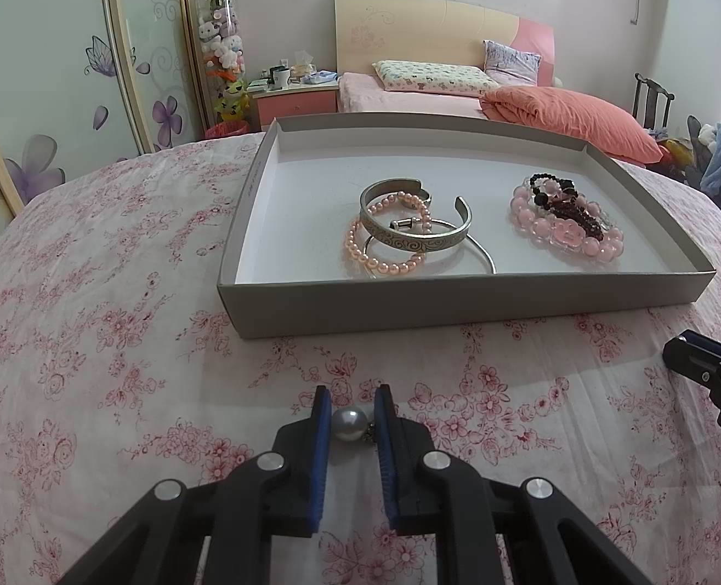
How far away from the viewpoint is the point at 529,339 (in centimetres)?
14.9

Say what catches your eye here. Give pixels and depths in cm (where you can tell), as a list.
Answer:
- pink pearl bracelet (413, 228)
- nightstand (295, 97): 161.2 cm
- orange quilt (563, 116): 92.6 cm
- shallow grey tray (465, 303): 13.9 cm

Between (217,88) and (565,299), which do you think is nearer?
(565,299)

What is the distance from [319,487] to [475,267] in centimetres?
14.6

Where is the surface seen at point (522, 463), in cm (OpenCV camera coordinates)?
(6.4, 6.6, 10.8)

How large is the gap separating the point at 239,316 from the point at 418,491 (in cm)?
10.0

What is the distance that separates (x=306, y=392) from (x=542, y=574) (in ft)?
0.357

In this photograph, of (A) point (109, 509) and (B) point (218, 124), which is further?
(B) point (218, 124)

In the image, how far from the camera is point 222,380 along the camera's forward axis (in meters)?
0.133

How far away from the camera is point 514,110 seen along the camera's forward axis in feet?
3.616

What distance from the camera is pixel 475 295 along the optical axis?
0.135 metres

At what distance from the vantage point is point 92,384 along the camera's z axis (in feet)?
0.412

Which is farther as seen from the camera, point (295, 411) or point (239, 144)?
point (239, 144)

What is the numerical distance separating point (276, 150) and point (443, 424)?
239mm

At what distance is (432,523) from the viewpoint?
0.198ft

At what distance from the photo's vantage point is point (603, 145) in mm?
945

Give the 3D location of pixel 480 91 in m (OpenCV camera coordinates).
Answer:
(0.648, -1.101, 1.508)

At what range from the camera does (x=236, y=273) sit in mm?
142
